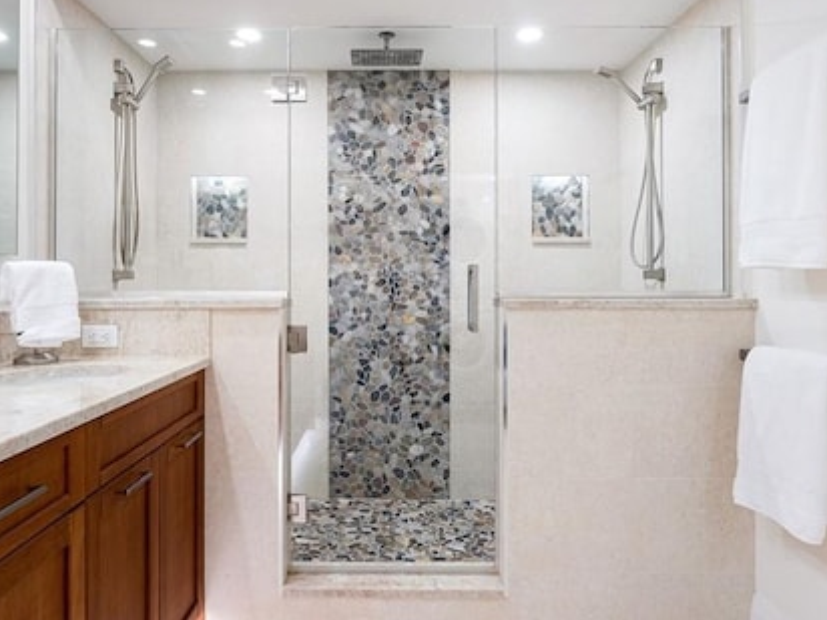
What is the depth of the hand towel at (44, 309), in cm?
182.4
